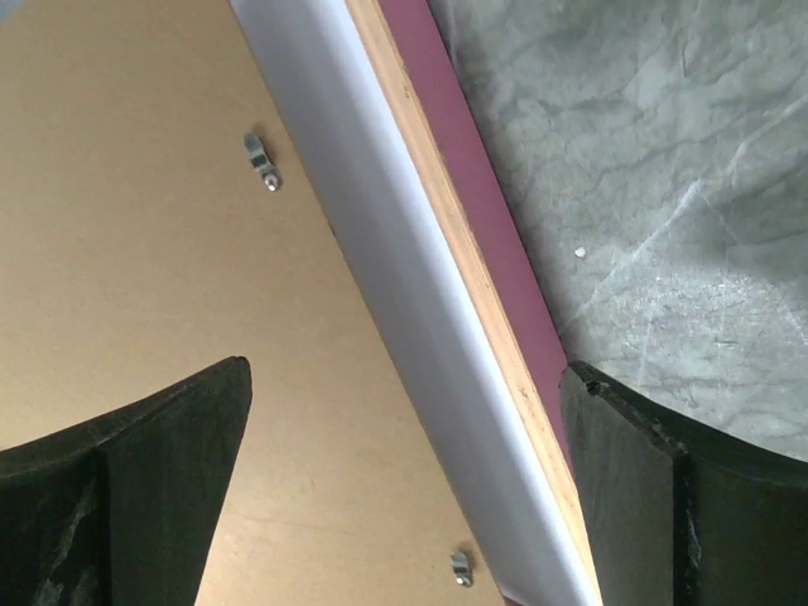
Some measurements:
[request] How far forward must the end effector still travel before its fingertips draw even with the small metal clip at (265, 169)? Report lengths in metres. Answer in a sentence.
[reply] The forward distance from the fingertips along the gripper's pointing direction to the small metal clip at (265, 169) is 0.091 m.
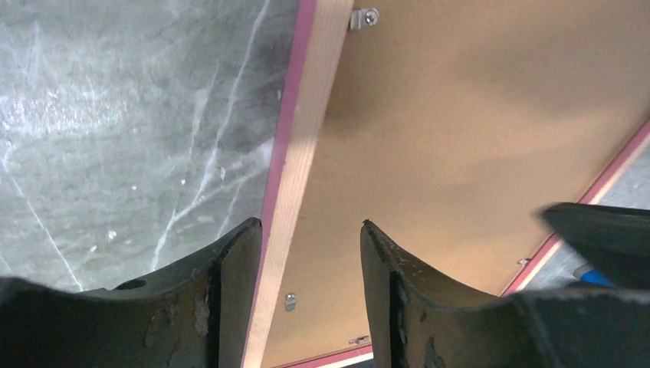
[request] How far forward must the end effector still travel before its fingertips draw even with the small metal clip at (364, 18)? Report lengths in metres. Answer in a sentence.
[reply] The forward distance from the fingertips along the gripper's pointing direction to the small metal clip at (364, 18) is 0.073 m.
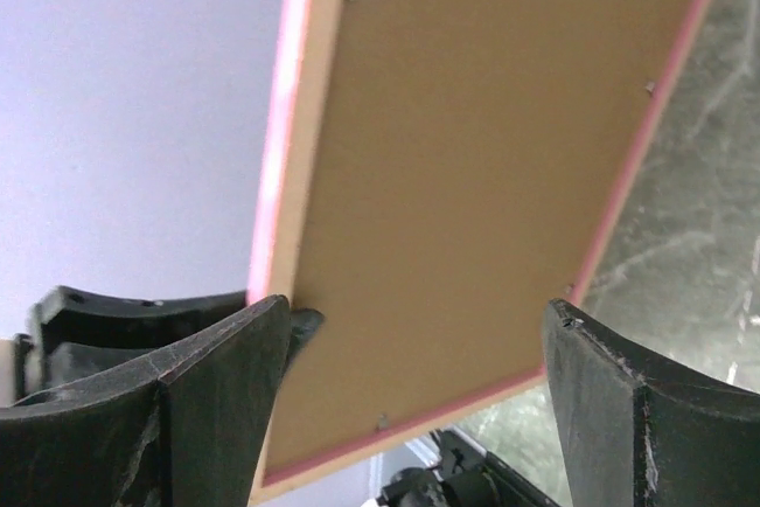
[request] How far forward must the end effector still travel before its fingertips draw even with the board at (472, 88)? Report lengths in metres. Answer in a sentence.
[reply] The forward distance from the fingertips along the gripper's pointing direction to the board at (472, 88) is 0.169 m.
